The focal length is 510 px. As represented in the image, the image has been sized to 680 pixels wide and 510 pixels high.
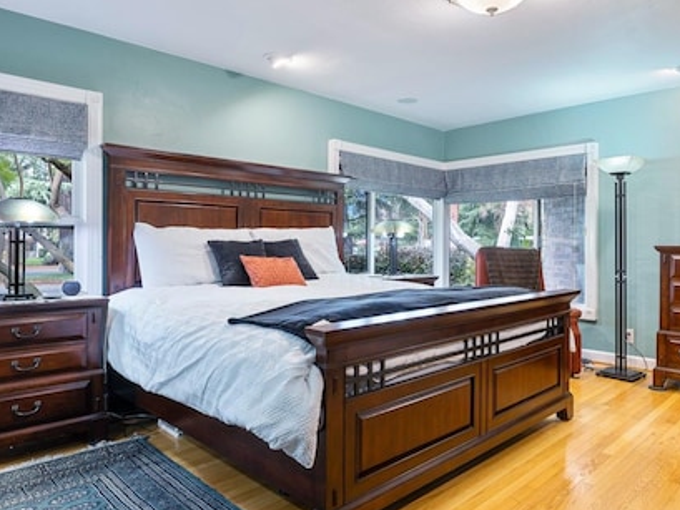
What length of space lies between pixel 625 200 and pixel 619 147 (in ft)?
1.64

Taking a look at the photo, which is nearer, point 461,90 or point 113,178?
point 113,178

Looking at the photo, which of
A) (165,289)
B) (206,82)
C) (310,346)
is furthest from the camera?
(206,82)

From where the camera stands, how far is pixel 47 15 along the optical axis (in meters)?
3.15

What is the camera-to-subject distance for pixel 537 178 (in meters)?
4.96

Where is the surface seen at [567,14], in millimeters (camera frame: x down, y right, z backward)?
(-1420, 1342, -2902)

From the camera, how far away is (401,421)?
6.60 feet

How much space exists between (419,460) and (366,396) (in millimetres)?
450

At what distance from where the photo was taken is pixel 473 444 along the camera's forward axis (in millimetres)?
2347

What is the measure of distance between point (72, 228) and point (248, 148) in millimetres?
1432

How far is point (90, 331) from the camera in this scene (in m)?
2.82

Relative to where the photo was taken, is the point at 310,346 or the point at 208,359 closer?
the point at 310,346

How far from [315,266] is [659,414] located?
101 inches

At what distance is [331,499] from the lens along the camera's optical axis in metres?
1.76

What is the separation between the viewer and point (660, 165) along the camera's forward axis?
425cm

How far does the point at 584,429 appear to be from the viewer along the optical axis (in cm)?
296

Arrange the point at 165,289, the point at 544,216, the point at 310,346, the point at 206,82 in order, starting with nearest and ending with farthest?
the point at 310,346
the point at 165,289
the point at 206,82
the point at 544,216

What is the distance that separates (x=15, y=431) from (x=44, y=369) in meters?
0.30

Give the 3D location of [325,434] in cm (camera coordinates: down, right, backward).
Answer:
(60, -5, -174)

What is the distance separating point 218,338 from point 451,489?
122cm

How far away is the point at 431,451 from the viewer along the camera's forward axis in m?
2.14

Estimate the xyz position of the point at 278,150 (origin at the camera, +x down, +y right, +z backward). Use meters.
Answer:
(-0.90, -0.52, -4.39)

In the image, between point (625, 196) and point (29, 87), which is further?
point (625, 196)
